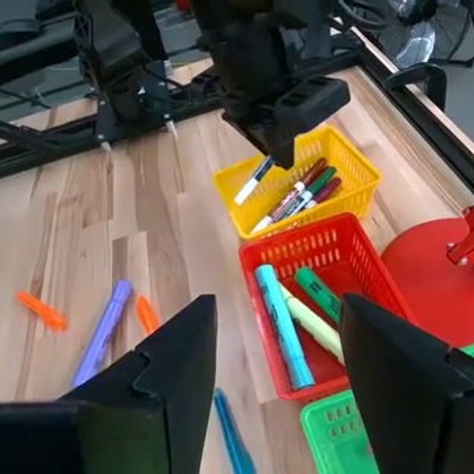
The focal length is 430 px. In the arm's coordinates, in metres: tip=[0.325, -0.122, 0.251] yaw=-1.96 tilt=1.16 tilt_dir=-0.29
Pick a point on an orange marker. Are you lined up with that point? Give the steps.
Orange marker: at (48, 315)
Spot straight below the gripper: below the picture
Gap right in the picture ~ -0.284 m
Gap up in the picture ~ 0.200 m
Picture right, in the arm's axes = (cos(yaw), sin(yaw)) = (cos(-1.96), sin(-1.96)) = (-0.379, -0.925)
Picture up, in the arm's axes = (-sin(yaw), cos(yaw)) = (0.925, -0.379)
Move = gap right * picture right + gap up * picture up = -0.284 * (-0.379, -0.925) + 0.200 * (0.925, -0.379) = (0.293, 0.187) m
Target = tip + move = (0.325, -0.122) + (0.293, 0.187) = (0.618, 0.065) m
Distance to move = sqrt(0.293**2 + 0.187**2) = 0.348 m
Lined up (within 0.02 m)? 0.348 >= 0.02, so no
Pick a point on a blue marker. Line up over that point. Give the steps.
Blue marker: at (265, 274)
Spot straight below the gripper: below the picture
Gap right in the picture ~ -0.039 m
Gap up in the picture ~ 0.190 m
Picture right, in the arm's axes = (cos(yaw), sin(yaw)) = (cos(-1.96), sin(-1.96)) = (-0.379, -0.925)
Picture up, in the arm's axes = (-sin(yaw), cos(yaw)) = (0.925, -0.379)
Move = gap right * picture right + gap up * picture up = -0.039 * (-0.379, -0.925) + 0.190 * (0.925, -0.379) = (0.191, -0.036) m
Target = tip + move = (0.325, -0.122) + (0.191, -0.036) = (0.516, -0.158) m
Distance to move = sqrt(0.191**2 + (-0.036)**2) = 0.194 m
Lined up already (within 0.02 m)? 0.194 >= 0.02, so no
